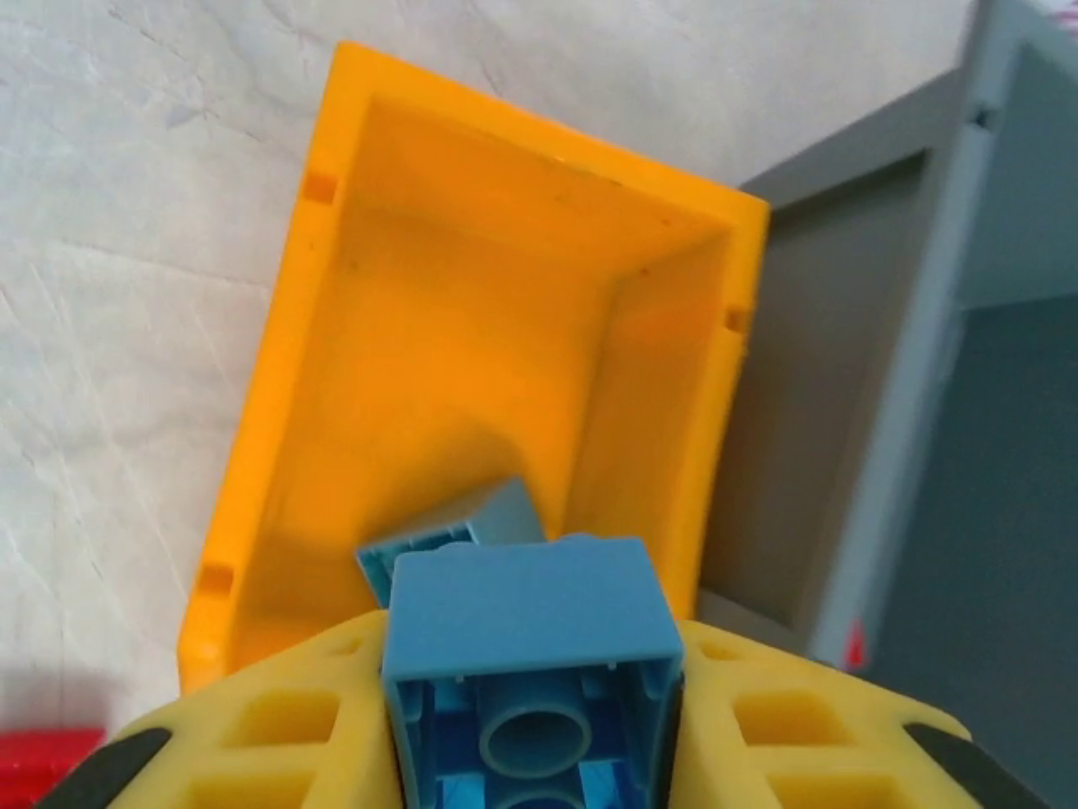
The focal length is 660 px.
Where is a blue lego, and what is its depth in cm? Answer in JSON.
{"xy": [526, 622], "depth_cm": 7.3}
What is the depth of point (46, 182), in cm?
19.5
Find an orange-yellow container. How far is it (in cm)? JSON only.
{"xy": [320, 422], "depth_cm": 21.8}
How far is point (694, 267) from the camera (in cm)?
19.1
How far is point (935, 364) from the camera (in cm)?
29.9
